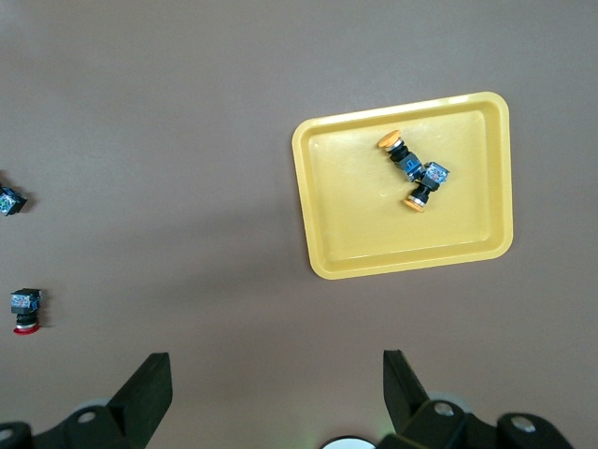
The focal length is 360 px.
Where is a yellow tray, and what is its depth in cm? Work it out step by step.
Pixel: (362, 233)
Endpoints: (302, 203), (510, 171)
Size in pixels = sqrt((510 - 302)^2 + (203 - 171)^2) = 210 px
Actual size: about 33.5 cm
Depth = focal length * actual size / size in pixels = 360 * 33.5 / 210 = 57.4 cm
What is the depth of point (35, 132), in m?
0.606
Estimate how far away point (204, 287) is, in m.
0.652
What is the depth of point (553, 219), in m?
0.598
